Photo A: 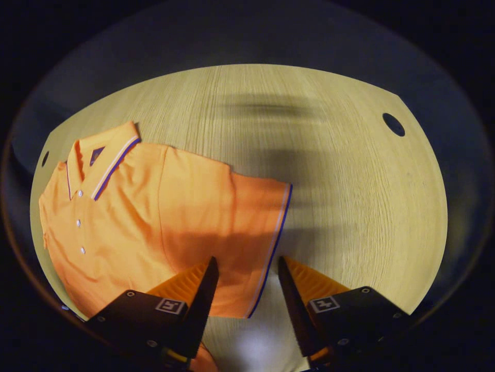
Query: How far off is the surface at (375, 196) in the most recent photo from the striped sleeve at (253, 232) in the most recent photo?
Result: 5.8 in
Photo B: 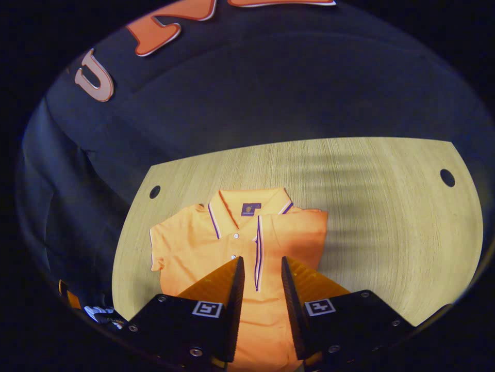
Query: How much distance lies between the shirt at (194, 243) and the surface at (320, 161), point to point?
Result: 12.5 in
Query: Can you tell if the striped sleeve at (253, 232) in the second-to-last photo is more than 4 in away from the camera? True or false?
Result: True
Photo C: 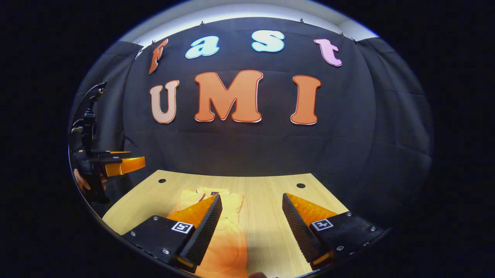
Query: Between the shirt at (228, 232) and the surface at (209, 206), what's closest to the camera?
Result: The surface at (209, 206)
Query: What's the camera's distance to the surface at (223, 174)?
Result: 29.0 in
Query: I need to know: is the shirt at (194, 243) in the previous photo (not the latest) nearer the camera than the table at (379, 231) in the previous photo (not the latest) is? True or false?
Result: False
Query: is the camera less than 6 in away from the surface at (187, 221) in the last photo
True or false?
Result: True
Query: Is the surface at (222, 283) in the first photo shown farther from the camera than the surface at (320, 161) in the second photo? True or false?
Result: False
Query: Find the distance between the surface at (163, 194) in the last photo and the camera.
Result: 17.8 in
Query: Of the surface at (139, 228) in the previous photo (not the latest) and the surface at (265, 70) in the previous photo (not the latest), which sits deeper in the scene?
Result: The surface at (139, 228) in the previous photo (not the latest)
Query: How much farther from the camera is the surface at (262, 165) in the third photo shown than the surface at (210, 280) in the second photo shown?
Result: 24.1 in
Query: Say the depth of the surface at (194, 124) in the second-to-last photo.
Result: 14.7 in
